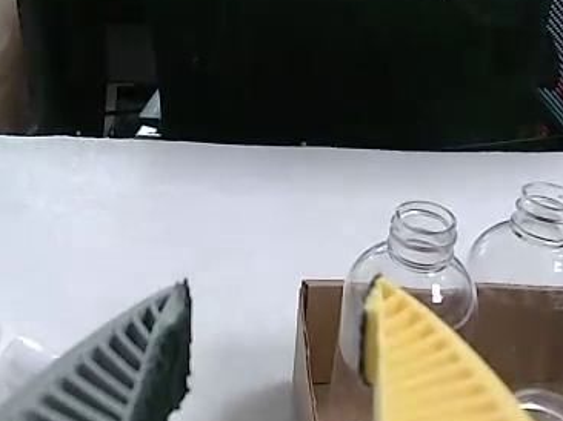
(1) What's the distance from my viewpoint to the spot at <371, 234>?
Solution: Around 19.2 inches.
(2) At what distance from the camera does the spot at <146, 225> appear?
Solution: Around 19.0 inches.
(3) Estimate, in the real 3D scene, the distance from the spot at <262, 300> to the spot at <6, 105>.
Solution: Around 57.2 inches.
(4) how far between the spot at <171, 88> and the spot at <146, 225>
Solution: Around 14.0 inches.
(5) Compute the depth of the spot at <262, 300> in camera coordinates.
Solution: Around 16.8 inches.
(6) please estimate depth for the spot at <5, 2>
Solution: Around 62.9 inches.
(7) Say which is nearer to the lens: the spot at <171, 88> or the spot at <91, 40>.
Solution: The spot at <171, 88>.
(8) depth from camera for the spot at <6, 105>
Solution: Around 66.1 inches.
